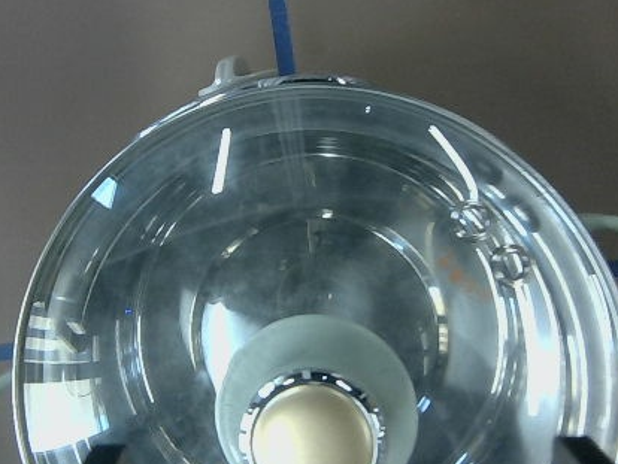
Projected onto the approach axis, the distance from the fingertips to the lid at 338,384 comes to 2 in.
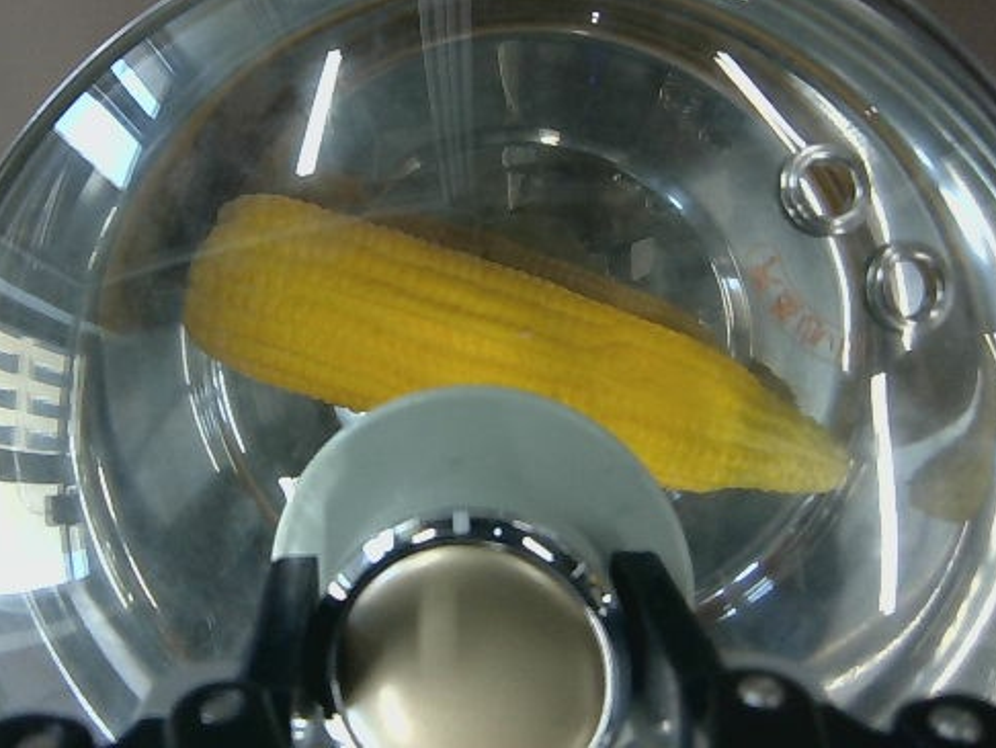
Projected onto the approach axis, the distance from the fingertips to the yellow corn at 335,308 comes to 3 in.
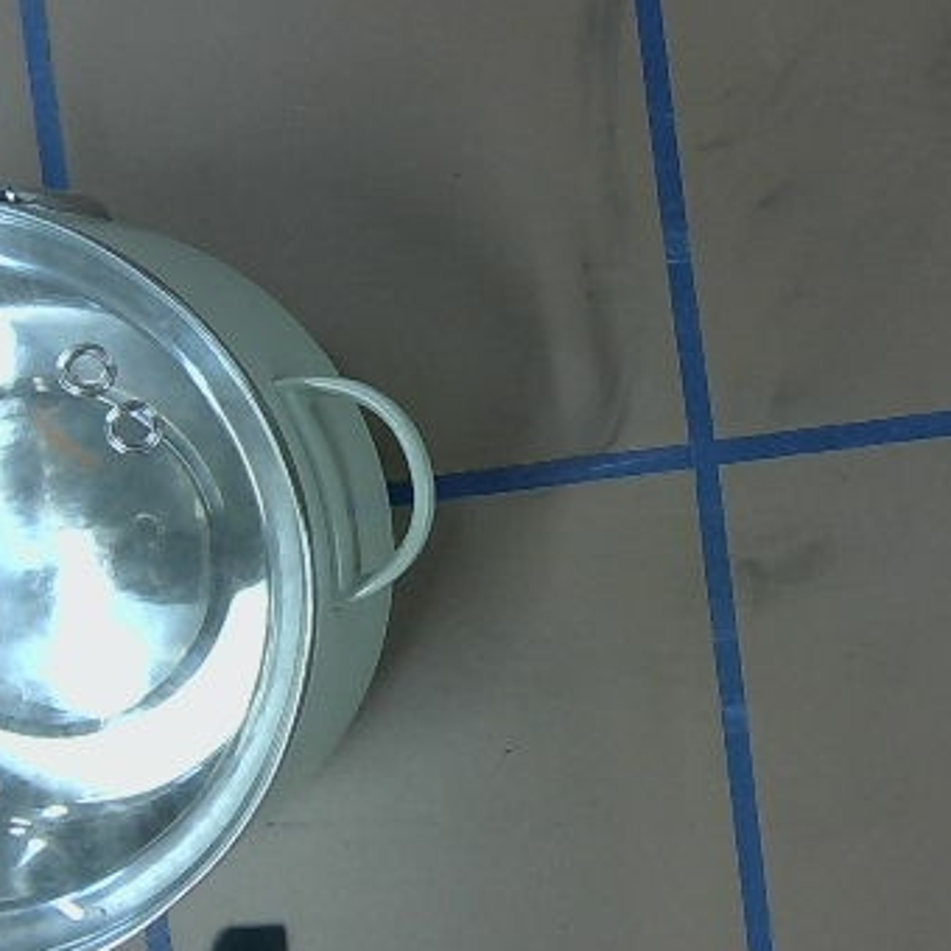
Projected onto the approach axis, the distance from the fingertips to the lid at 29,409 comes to 11 in.
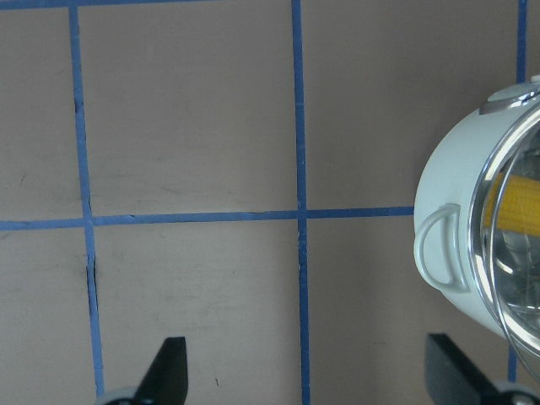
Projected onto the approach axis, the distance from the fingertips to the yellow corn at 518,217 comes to 7 in.
